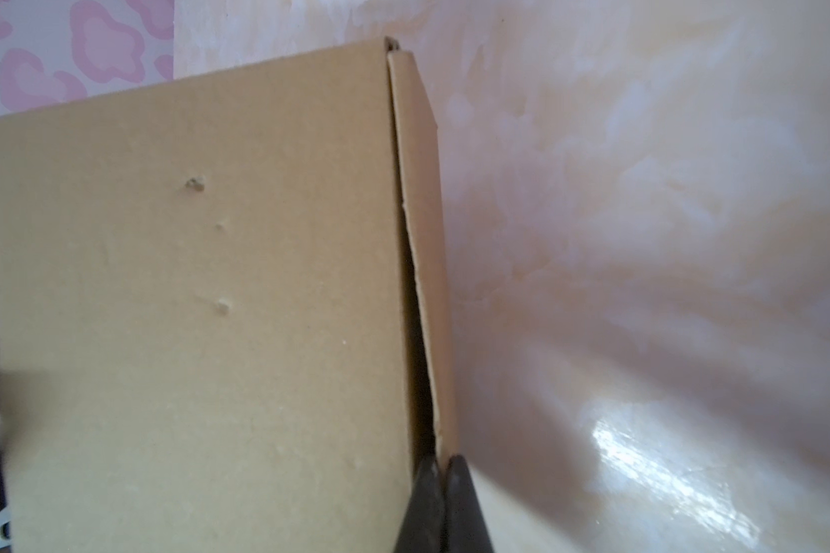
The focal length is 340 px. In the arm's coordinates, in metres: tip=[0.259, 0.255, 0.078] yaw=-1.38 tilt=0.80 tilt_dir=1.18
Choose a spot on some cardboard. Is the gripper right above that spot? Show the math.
Cardboard: at (208, 249)
Going straight down, the gripper lands at: (539, 398)
Offset right in the picture: about -0.061 m
Offset up in the picture: about 0.060 m
Picture right, in the arm's axes = (cos(yaw), sin(yaw)) = (cos(-1.38), sin(-1.38)) = (0.190, -0.982)
Picture up, in the arm's axes = (-sin(yaw), cos(yaw)) = (0.982, 0.190)
Move = offset right * picture right + offset up * picture up = -0.061 * (0.190, -0.982) + 0.060 * (0.982, 0.190) = (0.047, 0.071) m
Target = tip + move = (0.259, 0.255) + (0.047, 0.071) = (0.306, 0.326) m
Distance to move = sqrt(0.047^2 + 0.071^2) = 0.085 m
Lined up (within 0.02 m)? 0.085 >= 0.02, so no
